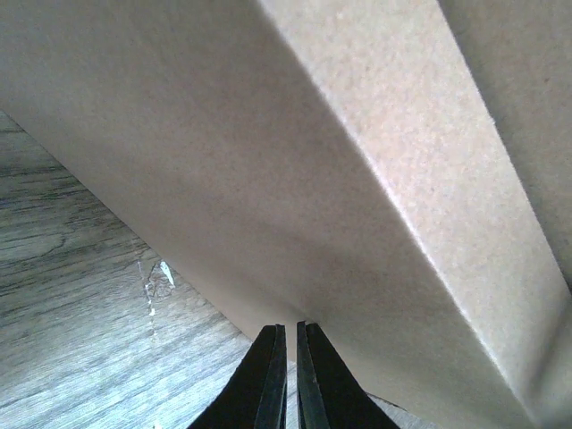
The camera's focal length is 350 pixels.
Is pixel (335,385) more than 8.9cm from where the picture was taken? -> no
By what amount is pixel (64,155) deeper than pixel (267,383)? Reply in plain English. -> Roughly 5.3cm farther from the camera.
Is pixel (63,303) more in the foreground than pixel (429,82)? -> no
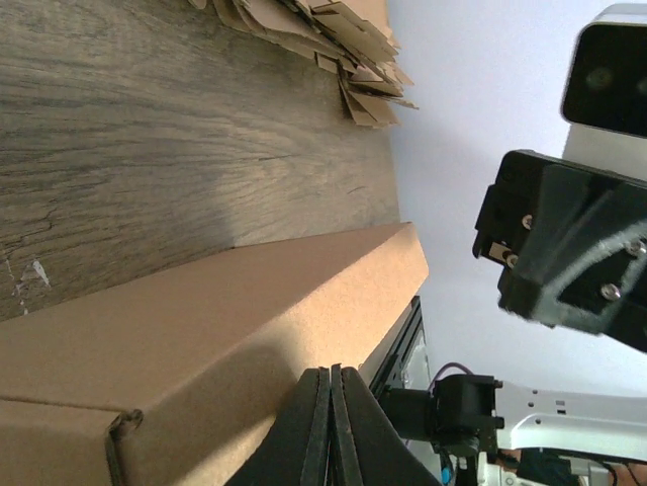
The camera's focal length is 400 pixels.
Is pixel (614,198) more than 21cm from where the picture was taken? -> no
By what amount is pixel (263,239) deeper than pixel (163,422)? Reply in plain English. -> Roughly 26.0cm farther from the camera.
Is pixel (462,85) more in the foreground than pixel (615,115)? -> no
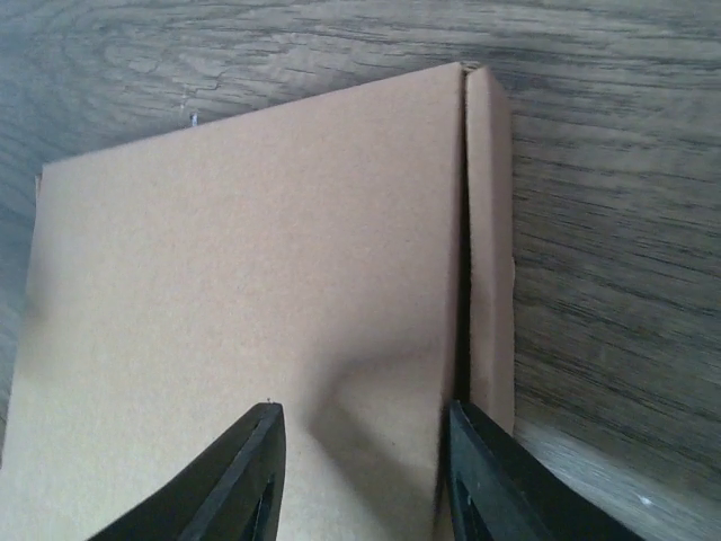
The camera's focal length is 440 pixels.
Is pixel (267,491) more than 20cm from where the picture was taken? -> no
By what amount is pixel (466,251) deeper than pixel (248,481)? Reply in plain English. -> Roughly 2.2cm farther from the camera.
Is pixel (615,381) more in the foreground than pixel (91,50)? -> yes
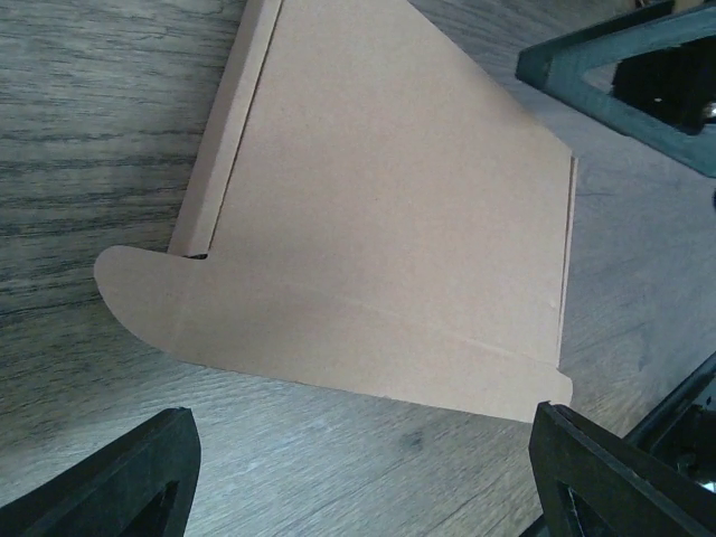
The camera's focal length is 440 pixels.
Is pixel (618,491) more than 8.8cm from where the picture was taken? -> no
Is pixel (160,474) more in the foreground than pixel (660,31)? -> yes
